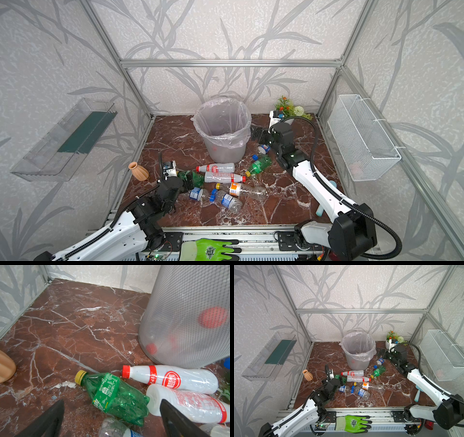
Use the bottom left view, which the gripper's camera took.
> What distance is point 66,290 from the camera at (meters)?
0.424 m
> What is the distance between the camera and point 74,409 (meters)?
0.201 m
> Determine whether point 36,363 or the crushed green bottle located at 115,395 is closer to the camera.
The crushed green bottle located at 115,395
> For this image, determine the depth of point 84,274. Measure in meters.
0.482 m
